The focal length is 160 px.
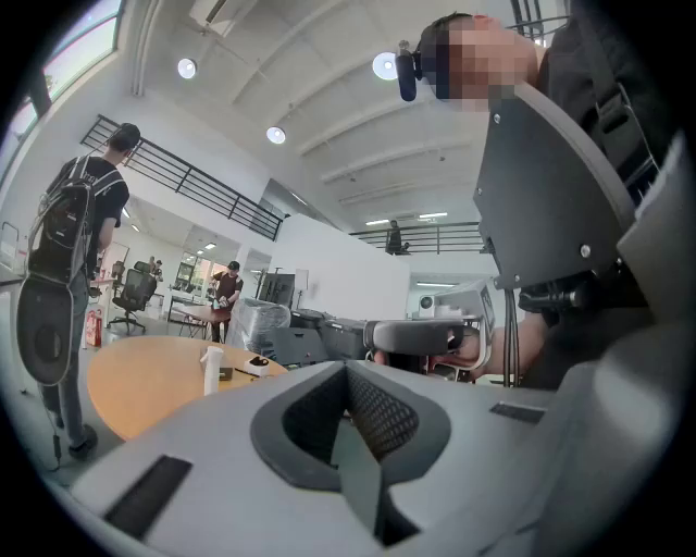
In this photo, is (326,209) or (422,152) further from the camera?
(326,209)

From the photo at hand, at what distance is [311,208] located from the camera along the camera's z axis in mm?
8414

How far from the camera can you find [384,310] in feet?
11.07

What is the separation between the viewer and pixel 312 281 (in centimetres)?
468.2

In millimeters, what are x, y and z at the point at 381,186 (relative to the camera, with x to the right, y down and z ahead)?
(1789, -4579, 7908)

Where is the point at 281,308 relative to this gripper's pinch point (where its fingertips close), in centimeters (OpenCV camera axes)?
(-102.1, 48.2, 227.5)

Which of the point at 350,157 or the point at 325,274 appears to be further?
the point at 350,157

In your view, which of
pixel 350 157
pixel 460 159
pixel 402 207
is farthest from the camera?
pixel 402 207

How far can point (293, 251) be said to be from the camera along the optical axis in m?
5.63

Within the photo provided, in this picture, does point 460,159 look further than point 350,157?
No

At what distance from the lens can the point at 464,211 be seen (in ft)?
25.08

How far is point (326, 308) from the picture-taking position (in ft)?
13.54

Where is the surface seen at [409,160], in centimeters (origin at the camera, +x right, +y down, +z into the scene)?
(271.7, -494.0, 604.9)

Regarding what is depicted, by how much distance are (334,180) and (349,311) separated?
7438 millimetres

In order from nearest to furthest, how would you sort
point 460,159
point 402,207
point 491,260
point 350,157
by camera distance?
point 491,260, point 460,159, point 350,157, point 402,207

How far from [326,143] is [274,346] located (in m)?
7.83

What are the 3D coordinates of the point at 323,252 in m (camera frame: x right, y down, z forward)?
(-0.701, -0.619, 4.814)

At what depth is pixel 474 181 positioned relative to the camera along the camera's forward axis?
18.791 ft

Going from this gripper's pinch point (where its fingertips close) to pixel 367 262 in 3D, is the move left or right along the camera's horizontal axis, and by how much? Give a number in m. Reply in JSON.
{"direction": "right", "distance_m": 0.479}

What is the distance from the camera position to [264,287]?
490.3 cm

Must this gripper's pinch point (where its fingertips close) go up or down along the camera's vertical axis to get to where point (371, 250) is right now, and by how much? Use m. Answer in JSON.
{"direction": "up", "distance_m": 0.623}

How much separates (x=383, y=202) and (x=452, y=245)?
17.314 ft

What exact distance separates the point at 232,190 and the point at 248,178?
1010mm

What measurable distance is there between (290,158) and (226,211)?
4.08 metres

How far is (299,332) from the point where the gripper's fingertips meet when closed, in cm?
205.3

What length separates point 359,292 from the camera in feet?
12.49

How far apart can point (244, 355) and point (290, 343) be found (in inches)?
21.62
